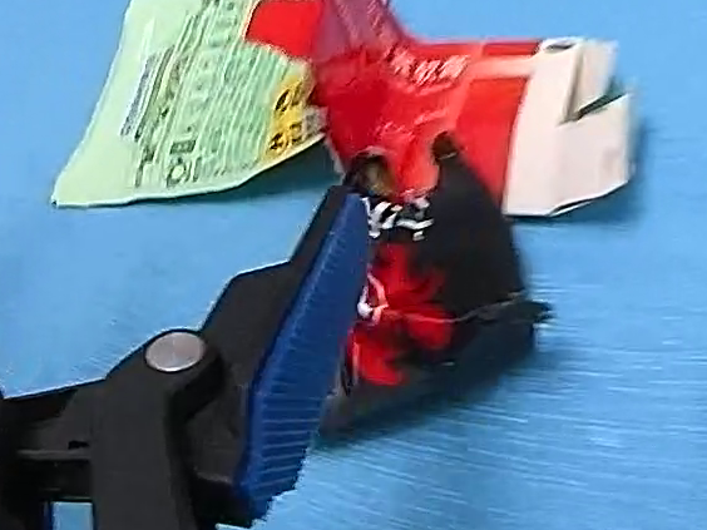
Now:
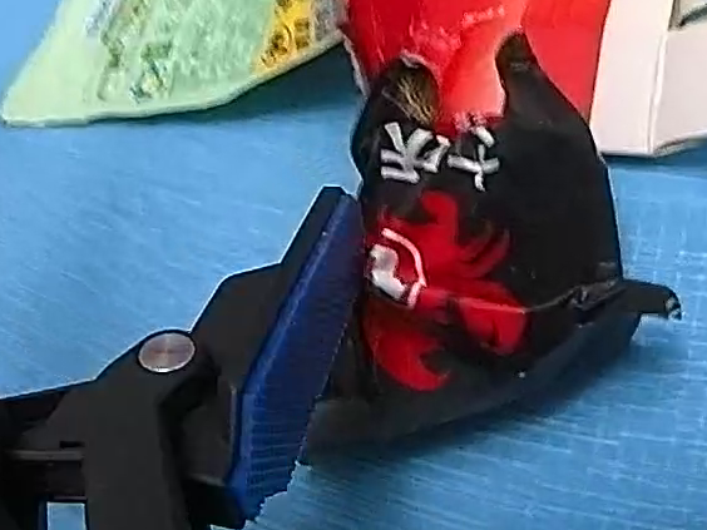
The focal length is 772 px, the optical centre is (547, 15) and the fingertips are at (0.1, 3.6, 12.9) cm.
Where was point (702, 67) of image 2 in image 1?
[586, 149]
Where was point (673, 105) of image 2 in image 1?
[565, 178]
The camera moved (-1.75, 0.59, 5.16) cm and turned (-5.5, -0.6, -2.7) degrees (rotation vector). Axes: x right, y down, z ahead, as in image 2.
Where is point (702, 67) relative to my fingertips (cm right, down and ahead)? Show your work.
In image 1: (586, 149)
Lens distortion: small
With the camera's turn undone = (586, 149) rotated by (5.5, 0.6, 2.7) degrees = (589, 76)
Parallax in x = 589 - 702 = -113 px
Pixels from centre = 589 - 547 = 42 px
Depth = (focal length * move right - pixels from centre * move ahead) / parallax = (772 * (-1.75) - 42 * 5.16) / (-113) = (-1351 - 216.72) / (-113) = -1567.72 / (-113) = 13.9 cm
Right of the camera = (x - centre x) * depth / focal length = (702 - 547) * 13.9 / 772 = 2.8 cm
Down from the camera = (y - centre y) * depth / focal length = (67 - 15) * 13.9 / 772 = 0.9 cm
From the fingertips = (right, down, depth) - fingertips = (2.8, 0.9, 13.9) - (0.1, 3.6, 12.9) = (2.7, -2.7, 1.0) cm
Between the fingers? no
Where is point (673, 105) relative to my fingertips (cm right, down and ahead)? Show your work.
In image 1: (565, 178)
Lens distortion: small
With the camera's turn undone = (565, 178) rotated by (5.5, 0.6, 2.7) degrees = (567, 103)
Parallax in x = 567 - 673 = -106 px
Pixels from centre = 567 - 547 = 20 px
Depth = (focal length * move right - pixels from centre * move ahead) / parallax = (772 * (-1.75) - 20 * 5.16) / (-106) = (-1351 - 103.2) / (-106) = -1454.2 / (-106) = 13.7 cm
Right of the camera = (x - centre x) * depth / focal length = (673 - 547) * 13.7 / 772 = 2.2 cm
Down from the camera = (y - centre y) * depth / focal length = (105 - 15) * 13.7 / 772 = 1.6 cm
From the fingertips = (right, down, depth) - fingertips = (2.2, 1.6, 13.7) - (0.1, 3.6, 12.9) = (2.1, -2.0, 0.8) cm
Between the fingers? maybe
